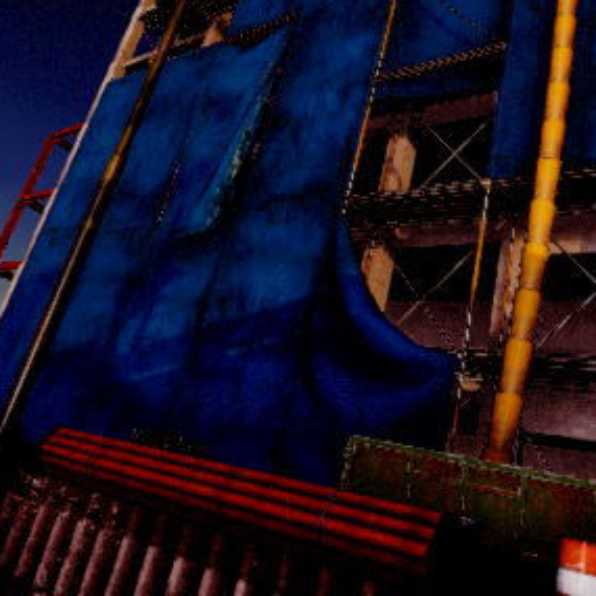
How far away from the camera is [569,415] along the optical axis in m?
13.9

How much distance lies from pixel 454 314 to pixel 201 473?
13.9 metres

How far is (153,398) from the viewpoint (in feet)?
62.8

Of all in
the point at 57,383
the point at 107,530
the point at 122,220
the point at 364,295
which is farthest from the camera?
the point at 122,220

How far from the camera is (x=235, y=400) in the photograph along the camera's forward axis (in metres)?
17.1

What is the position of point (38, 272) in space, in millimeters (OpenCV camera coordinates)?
(-10143, -1121, 26479)

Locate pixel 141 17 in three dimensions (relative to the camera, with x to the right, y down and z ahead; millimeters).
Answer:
(-7685, -13777, 31155)

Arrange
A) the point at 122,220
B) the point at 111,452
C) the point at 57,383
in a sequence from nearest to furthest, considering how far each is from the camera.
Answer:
1. the point at 111,452
2. the point at 57,383
3. the point at 122,220

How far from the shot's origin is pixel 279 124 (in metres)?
20.5

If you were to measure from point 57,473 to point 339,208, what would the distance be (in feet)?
31.7

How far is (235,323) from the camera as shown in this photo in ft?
59.8

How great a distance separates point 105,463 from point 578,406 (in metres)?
9.23

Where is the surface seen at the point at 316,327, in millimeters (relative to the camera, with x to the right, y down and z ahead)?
(465, 605, 16297)

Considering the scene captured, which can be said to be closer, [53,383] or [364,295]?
[364,295]

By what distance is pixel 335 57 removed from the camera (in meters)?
20.0

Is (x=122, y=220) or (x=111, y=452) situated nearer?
(x=111, y=452)

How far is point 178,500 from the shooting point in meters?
8.70

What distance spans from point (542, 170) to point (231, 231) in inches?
380

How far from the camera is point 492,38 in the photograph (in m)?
16.3

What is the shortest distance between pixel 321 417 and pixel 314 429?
1.00 ft

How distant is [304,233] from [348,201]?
1456 millimetres

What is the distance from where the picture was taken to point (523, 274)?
1240cm

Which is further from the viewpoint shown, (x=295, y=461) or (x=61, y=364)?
(x=61, y=364)
